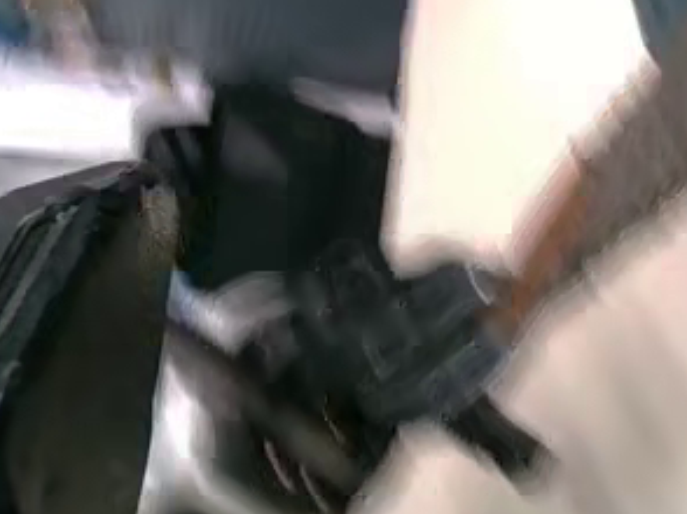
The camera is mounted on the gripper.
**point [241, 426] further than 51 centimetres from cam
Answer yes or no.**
No

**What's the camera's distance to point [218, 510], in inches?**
8.6 inches

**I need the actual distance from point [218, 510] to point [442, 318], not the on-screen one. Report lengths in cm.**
8.2 centimetres

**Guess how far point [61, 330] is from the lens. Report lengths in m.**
0.070 metres

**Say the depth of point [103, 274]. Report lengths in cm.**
7.8 centimetres

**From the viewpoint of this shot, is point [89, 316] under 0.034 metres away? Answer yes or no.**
No

